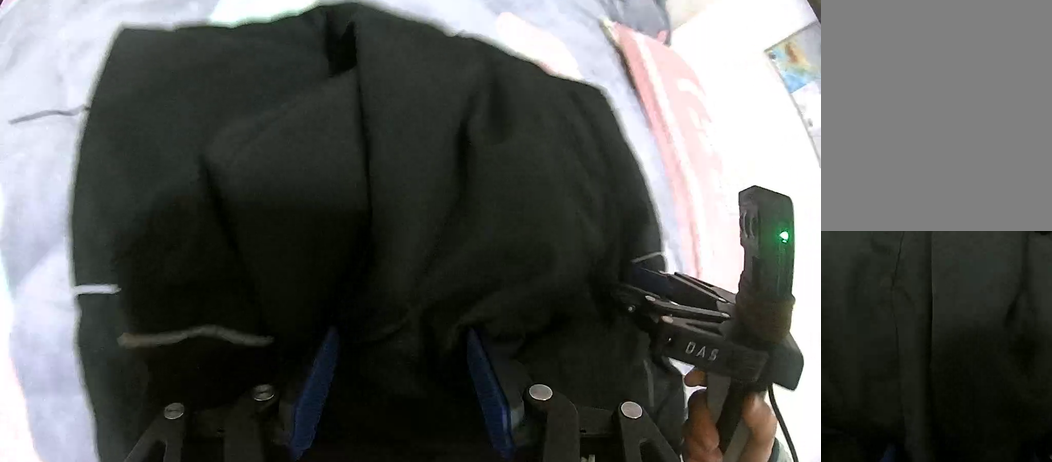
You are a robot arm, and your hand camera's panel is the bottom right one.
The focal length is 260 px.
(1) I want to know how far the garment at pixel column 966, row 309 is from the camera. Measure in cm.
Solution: 10.1
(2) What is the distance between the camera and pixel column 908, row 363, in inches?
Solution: 4.0
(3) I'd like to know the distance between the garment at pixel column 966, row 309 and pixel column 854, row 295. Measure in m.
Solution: 0.050
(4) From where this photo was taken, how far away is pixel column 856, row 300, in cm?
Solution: 11.2
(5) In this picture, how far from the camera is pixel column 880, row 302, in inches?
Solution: 4.4
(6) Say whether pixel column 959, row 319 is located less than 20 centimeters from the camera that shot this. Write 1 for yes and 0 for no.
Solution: 1
